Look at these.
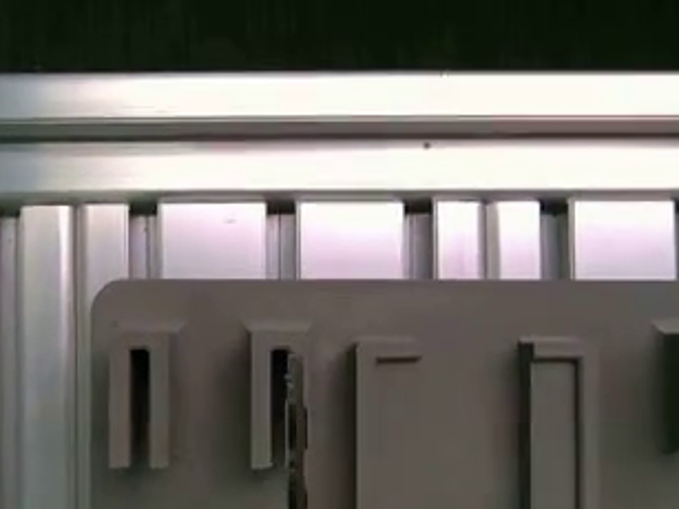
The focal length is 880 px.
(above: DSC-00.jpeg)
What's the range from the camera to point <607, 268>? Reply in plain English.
Its depth is about 26.2 centimetres.
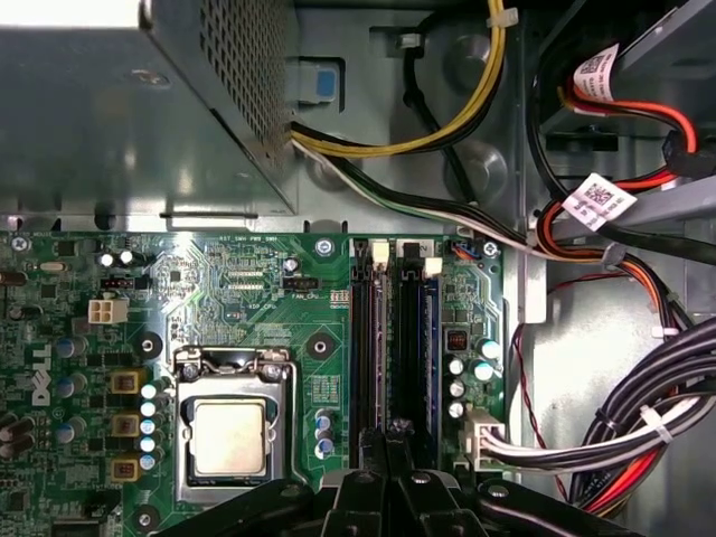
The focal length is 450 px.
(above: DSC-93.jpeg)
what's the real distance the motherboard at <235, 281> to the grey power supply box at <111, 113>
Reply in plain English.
Best guess: 11.9 centimetres.
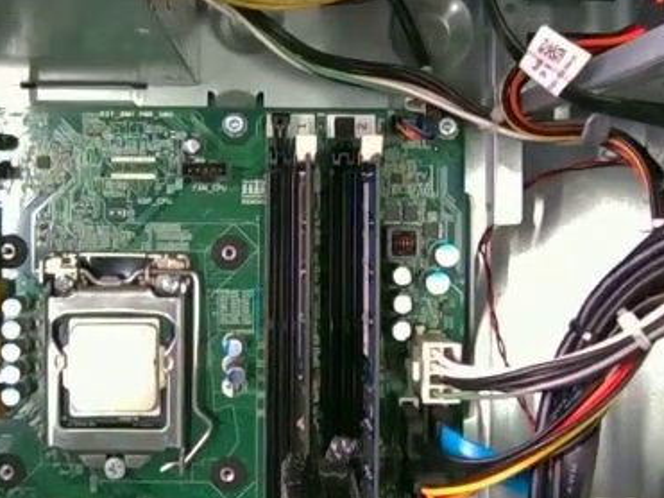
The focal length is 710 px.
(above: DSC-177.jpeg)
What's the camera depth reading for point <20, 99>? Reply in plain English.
Point <20, 99> sits about 23.7 centimetres away.
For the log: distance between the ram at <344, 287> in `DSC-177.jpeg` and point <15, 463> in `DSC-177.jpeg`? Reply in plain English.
Looks like 12.7 centimetres.
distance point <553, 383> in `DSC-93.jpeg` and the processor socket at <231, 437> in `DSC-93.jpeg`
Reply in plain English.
I'd say 15.0 centimetres.
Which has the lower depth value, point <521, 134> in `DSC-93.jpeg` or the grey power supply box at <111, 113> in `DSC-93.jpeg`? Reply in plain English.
That's the grey power supply box at <111, 113> in `DSC-93.jpeg`.
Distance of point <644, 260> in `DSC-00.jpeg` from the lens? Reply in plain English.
26.4 centimetres or so.
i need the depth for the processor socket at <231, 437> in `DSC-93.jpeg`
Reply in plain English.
18.7 centimetres.
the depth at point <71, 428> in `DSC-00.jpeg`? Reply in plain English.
Around 24.0 centimetres.
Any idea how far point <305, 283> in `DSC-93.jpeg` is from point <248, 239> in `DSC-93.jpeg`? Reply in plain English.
Just about 3.2 centimetres.
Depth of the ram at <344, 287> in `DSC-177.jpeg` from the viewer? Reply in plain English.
About 23.8 centimetres from the camera.
